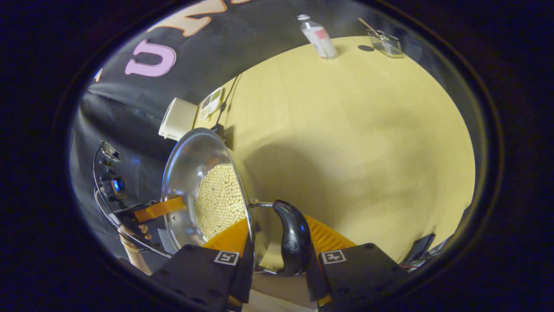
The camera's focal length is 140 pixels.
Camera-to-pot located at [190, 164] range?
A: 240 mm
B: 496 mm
A

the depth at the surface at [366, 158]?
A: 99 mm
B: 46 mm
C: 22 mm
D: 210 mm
D

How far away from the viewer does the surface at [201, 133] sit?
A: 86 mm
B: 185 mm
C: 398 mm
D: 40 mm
B

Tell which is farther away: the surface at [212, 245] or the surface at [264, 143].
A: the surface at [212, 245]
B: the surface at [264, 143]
B

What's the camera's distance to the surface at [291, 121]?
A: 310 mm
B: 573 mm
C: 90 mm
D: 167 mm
A

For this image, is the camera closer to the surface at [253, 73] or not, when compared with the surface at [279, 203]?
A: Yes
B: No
B

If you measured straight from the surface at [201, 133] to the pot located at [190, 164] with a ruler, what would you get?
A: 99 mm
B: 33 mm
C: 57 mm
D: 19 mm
A

